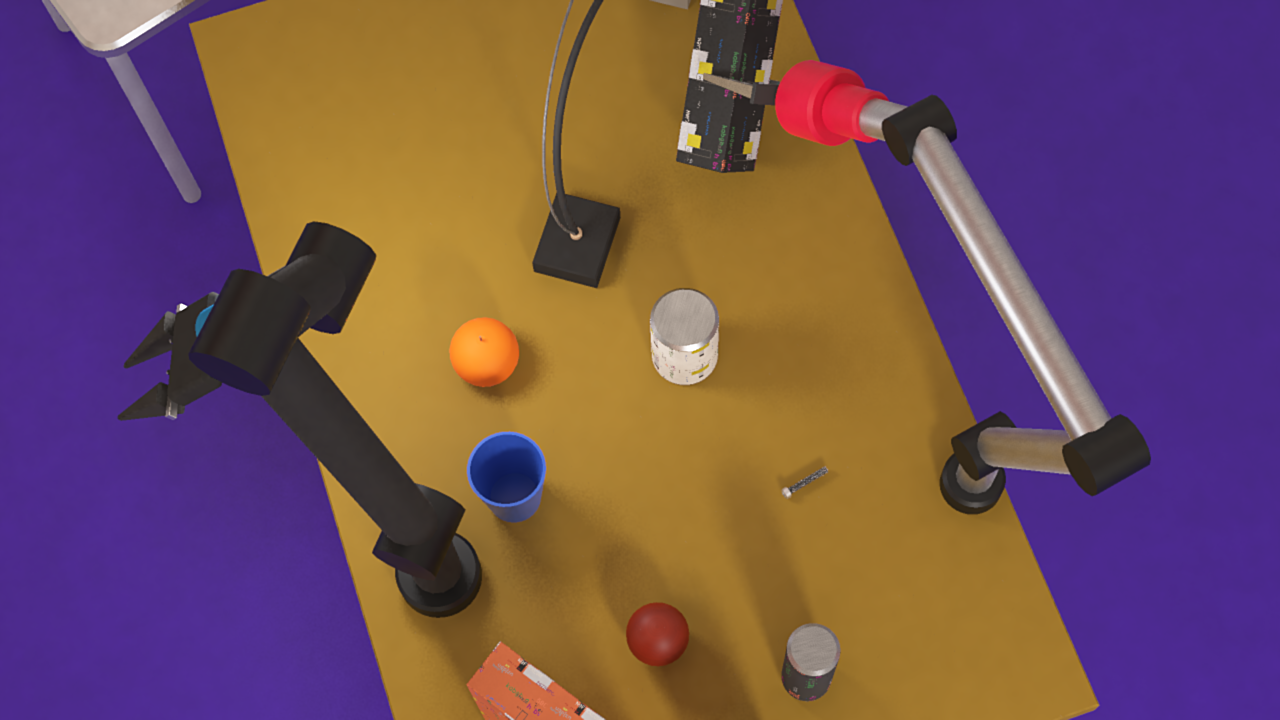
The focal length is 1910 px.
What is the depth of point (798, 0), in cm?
301.1
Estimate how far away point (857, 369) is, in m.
2.139
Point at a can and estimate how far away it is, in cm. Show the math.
Location: (684, 336)
Endpoints: (651, 336), (717, 336)
Span in pixels = 717 − 651 = 66 px
Actual span ≈ 7.1 cm
Depth = focal length × actual span / span in pixels = 1910 × 7.1 / 66 = 205.5 cm
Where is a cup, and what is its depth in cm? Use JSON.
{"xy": [508, 475], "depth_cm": 209.9}
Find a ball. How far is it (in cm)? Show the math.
Location: (657, 634)
Endpoints: (657, 602), (657, 665)
Span in pixels = 665 − 602 = 63 px
Actual span ≈ 6.5 cm
Depth = focal length × actual span / span in pixels = 1910 × 6.5 / 63 = 197.1 cm
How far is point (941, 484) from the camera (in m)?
2.069
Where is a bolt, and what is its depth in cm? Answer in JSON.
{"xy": [803, 482], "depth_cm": 208.2}
